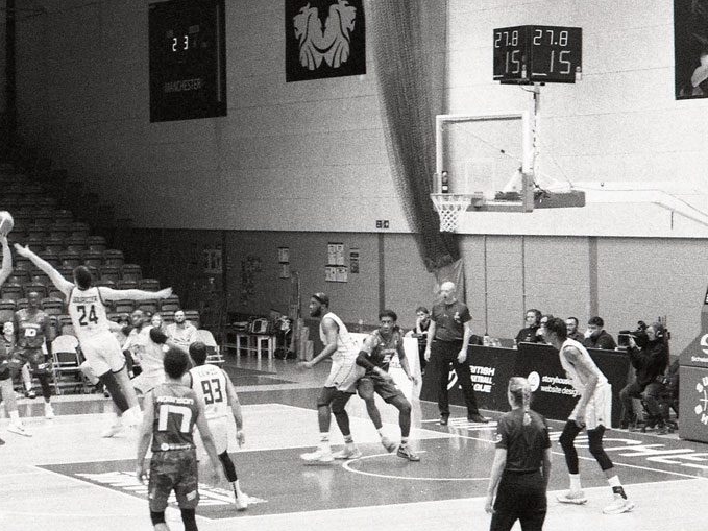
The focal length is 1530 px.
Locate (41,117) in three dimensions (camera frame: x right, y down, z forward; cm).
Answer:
(-792, -375, 3845)

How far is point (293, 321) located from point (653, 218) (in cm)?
986

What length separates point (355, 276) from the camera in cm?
2856

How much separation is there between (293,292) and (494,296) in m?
6.07

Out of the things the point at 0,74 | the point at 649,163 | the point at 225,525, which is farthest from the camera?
the point at 0,74

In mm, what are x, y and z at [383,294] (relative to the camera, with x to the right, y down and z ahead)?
(528, 530, 27811)

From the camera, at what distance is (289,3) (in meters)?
29.4

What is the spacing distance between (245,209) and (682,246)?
11877 mm

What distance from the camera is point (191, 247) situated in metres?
33.5

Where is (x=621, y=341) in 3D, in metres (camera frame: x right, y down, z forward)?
(3.71, 1.05, 21.36)

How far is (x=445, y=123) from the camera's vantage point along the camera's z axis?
25199mm

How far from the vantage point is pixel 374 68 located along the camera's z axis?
1055 inches

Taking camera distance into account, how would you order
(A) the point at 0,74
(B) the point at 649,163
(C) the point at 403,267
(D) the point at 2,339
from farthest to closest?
1. (A) the point at 0,74
2. (C) the point at 403,267
3. (B) the point at 649,163
4. (D) the point at 2,339

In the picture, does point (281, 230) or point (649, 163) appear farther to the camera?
point (281, 230)

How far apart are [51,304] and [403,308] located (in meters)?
6.35

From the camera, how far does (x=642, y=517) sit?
45.4ft

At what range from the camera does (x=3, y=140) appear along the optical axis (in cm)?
3765

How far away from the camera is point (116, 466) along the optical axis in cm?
1674

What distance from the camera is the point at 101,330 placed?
17232mm

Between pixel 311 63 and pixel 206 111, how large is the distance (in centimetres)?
401

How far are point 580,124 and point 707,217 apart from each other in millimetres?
4970

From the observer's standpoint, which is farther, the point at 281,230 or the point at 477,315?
the point at 281,230
